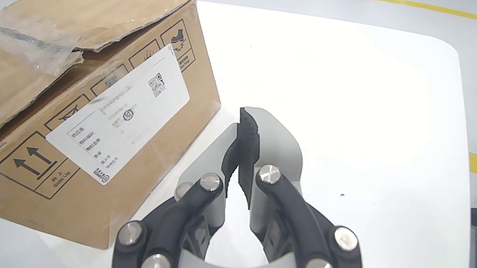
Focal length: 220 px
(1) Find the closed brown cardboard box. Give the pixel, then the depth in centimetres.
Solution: x=65, y=93, 14.9 cm
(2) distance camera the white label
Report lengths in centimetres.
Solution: 19.3 cm
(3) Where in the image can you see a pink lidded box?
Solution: pink lidded box not found
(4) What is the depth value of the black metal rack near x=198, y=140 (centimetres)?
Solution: can't see any black metal rack
